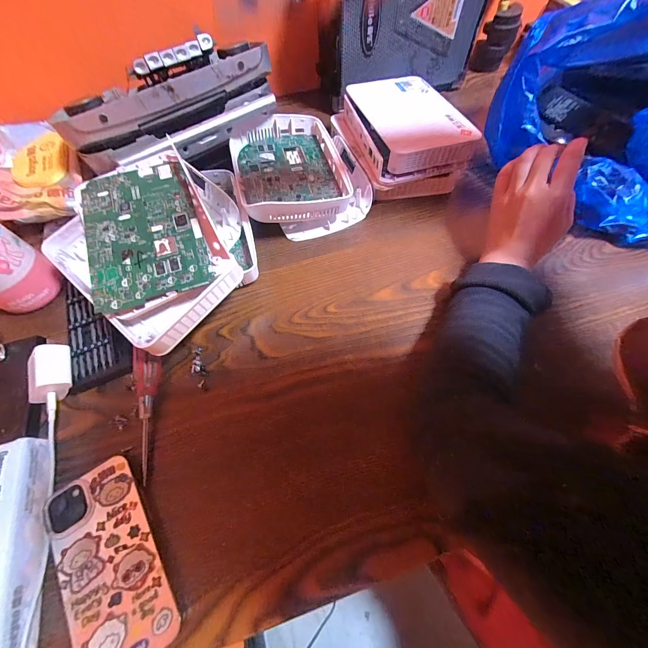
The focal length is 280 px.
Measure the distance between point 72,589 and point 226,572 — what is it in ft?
0.375

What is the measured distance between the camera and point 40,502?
0.236 meters

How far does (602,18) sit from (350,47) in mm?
288

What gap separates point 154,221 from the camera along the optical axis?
0.933 feet

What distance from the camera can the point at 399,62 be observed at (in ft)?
1.420

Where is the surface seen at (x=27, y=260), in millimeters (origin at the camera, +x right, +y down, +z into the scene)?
(-317, -68, 303)

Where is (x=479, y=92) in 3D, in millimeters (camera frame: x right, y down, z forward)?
(266, -397, 487)

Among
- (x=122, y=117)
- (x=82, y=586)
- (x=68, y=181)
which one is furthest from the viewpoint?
(x=68, y=181)

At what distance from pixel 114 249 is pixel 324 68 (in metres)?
0.393

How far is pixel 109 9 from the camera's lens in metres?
0.396

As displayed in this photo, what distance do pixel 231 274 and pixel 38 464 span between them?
0.763ft

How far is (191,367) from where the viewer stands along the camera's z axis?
30.0 cm

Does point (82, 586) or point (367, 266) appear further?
point (367, 266)

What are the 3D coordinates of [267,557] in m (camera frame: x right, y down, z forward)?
(-0.046, 0.192, 0.233)

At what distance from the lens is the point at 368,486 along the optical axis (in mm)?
256

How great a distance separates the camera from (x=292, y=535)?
239 millimetres

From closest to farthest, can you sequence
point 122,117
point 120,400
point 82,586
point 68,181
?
point 82,586 < point 120,400 < point 122,117 < point 68,181

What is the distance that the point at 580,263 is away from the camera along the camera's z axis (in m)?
0.342

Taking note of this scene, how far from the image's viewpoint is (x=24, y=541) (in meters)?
0.217

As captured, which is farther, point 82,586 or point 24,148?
point 24,148

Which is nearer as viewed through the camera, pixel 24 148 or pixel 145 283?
pixel 145 283

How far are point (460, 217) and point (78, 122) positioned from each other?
18.39 inches

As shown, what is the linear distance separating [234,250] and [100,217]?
132 millimetres
